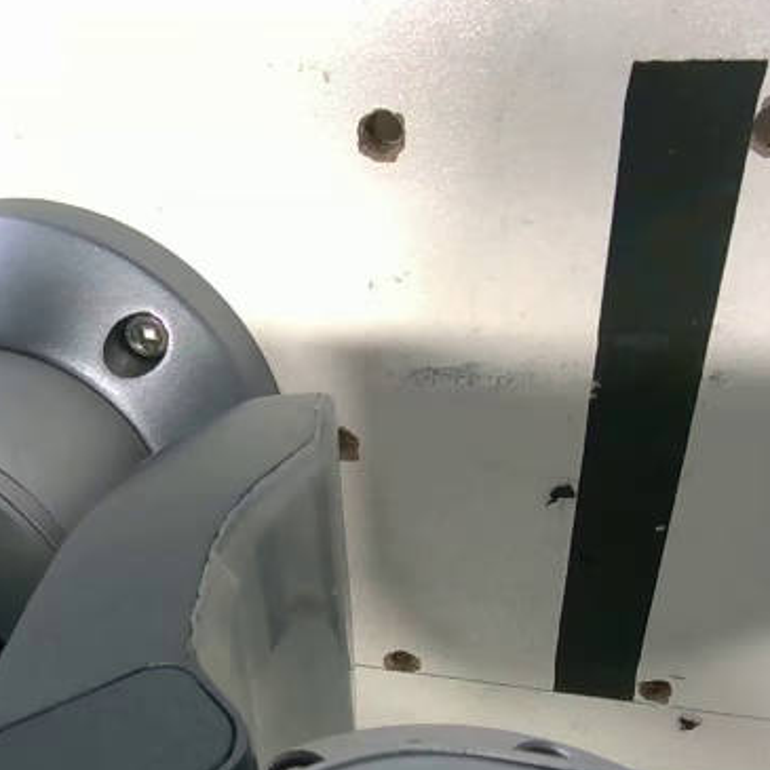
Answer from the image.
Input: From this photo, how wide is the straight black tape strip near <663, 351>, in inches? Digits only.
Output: 0.8
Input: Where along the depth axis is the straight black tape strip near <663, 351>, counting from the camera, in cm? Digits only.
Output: 15.7
